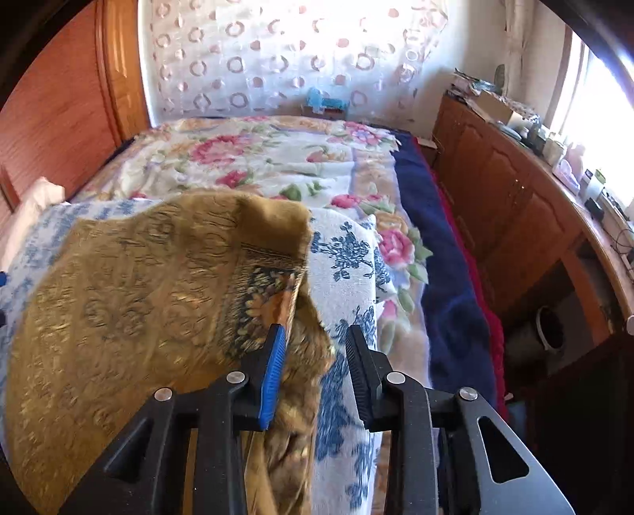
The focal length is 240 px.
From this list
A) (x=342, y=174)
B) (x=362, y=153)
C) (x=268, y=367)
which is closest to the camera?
(x=268, y=367)

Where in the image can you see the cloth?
(131, 301)

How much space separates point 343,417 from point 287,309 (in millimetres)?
68

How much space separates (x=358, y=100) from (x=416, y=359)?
1669mm

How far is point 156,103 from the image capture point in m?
1.32

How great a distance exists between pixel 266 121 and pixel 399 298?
1.00 metres

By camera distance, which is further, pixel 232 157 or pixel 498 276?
pixel 498 276

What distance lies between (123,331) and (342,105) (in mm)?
1711

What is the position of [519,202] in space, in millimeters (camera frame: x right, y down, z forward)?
(889, -298, 760)

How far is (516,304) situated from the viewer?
0.79m

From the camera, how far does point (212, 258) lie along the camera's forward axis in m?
0.15

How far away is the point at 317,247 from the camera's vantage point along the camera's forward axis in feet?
0.63

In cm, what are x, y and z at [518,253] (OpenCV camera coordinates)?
(87.1, -7.3, 78.1)

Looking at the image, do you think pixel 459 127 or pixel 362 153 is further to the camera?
pixel 459 127

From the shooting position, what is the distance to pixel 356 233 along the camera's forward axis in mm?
208

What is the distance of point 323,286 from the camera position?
0.554ft

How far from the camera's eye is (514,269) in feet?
2.67

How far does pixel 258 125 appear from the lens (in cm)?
94.7

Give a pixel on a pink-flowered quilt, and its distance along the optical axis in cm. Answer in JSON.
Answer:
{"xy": [258, 158], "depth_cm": 77.4}
